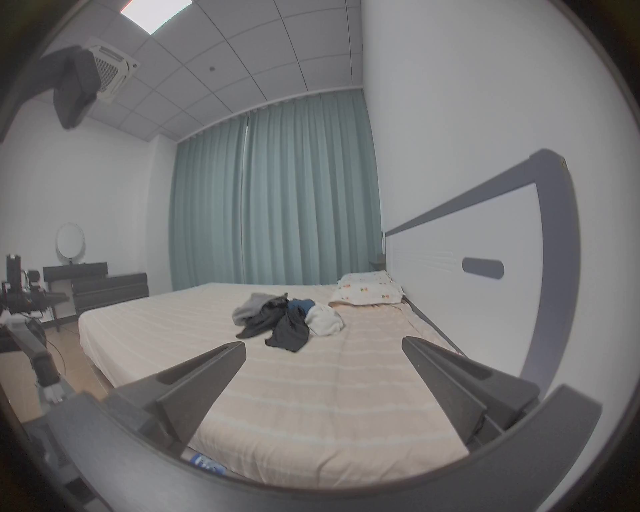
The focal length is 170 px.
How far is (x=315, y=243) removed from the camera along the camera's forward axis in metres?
1.916

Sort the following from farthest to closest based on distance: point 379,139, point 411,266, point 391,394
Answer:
point 379,139 > point 411,266 > point 391,394

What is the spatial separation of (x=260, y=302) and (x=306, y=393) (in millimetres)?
508

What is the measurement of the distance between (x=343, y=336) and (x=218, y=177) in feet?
8.491

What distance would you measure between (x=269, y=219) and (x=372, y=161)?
137.6 centimetres

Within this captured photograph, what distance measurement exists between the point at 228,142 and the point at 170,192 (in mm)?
1413

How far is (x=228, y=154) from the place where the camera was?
2088 mm

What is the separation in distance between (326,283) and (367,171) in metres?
1.345

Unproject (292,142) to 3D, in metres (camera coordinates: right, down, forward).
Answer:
(-0.333, -1.430, 1.914)

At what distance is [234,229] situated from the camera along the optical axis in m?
2.100

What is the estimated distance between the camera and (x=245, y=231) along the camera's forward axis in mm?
2071

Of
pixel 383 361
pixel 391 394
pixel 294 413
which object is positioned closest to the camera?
pixel 294 413

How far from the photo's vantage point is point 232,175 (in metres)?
2.076

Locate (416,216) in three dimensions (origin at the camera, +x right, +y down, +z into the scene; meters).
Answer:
(0.461, -0.189, 0.740)

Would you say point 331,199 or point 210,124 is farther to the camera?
point 210,124

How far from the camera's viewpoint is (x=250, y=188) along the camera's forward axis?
2.040 m

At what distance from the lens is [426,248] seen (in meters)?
0.646

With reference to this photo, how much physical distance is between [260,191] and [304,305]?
175.9cm

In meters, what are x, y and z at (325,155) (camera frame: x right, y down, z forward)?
(0.068, -1.182, 1.854)

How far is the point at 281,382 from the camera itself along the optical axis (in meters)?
0.372

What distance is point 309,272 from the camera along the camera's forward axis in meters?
1.949

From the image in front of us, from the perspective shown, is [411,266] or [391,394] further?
[411,266]
